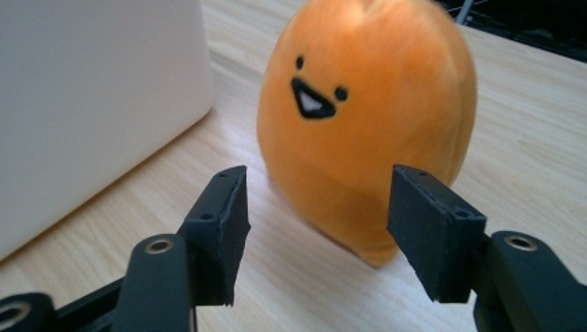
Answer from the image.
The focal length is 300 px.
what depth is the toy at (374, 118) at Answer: 5.3 inches
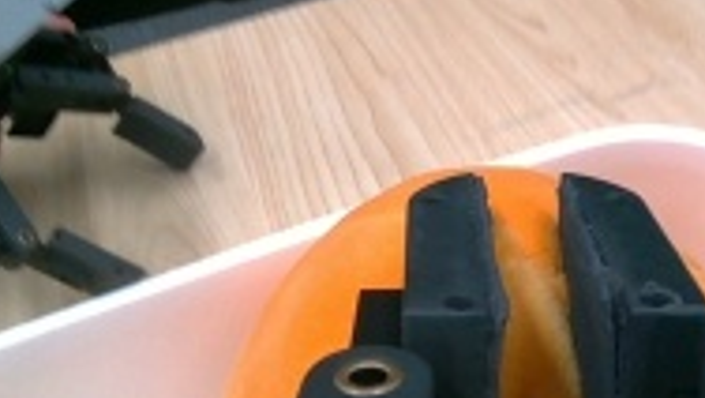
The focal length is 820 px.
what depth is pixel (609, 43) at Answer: 16.8 inches
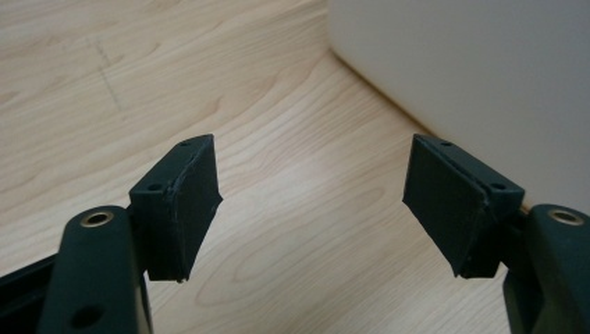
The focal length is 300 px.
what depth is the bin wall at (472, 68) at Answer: 6.5 inches
